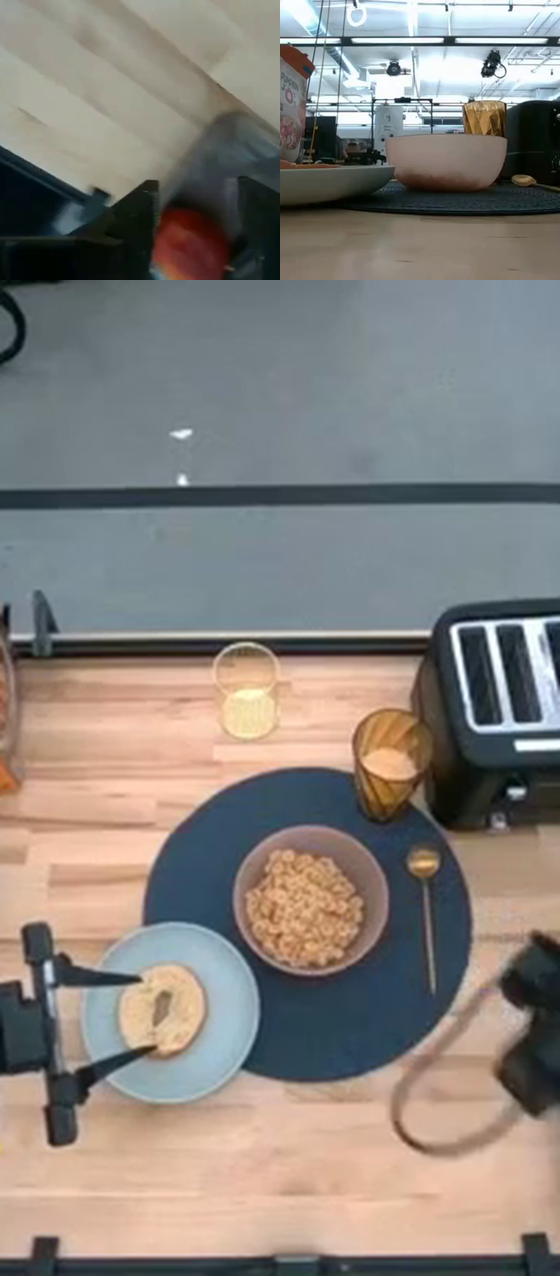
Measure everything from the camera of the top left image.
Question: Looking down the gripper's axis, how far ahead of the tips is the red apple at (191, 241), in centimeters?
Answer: around 10.2 cm

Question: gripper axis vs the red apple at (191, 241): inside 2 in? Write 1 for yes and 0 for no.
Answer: 0

